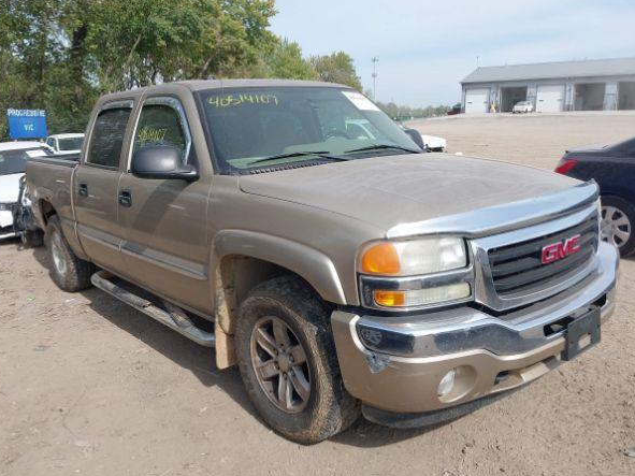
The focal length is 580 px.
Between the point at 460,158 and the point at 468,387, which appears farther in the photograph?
the point at 460,158

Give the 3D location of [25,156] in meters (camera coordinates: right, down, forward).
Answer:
(-5.03, -1.41, 9.87)

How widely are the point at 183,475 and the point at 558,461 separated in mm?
1857

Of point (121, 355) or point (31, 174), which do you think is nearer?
point (121, 355)

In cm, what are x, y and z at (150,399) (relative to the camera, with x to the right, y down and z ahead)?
(-107, 104, 370)

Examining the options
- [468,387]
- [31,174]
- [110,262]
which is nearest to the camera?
[468,387]

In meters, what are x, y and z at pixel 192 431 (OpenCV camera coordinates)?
(-0.71, 1.11, 3.30)

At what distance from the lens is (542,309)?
8.96 feet

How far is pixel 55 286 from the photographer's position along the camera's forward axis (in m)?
6.41

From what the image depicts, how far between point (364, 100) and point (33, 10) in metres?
17.9

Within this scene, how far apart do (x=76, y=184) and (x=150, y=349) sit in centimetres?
162

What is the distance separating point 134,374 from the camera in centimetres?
406

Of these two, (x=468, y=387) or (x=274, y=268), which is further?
(x=274, y=268)

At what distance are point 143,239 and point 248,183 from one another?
1231 millimetres

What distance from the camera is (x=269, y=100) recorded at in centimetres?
388

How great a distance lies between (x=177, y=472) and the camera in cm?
294

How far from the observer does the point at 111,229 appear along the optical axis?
447 centimetres

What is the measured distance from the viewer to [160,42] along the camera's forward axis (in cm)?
2259

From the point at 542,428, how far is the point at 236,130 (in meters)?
2.45

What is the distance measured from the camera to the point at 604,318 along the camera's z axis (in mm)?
3086

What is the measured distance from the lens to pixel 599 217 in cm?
340

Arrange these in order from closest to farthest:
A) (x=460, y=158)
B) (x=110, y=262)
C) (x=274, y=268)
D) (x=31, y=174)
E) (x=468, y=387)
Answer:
(x=468, y=387), (x=274, y=268), (x=460, y=158), (x=110, y=262), (x=31, y=174)

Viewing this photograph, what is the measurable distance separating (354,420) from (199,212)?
146cm
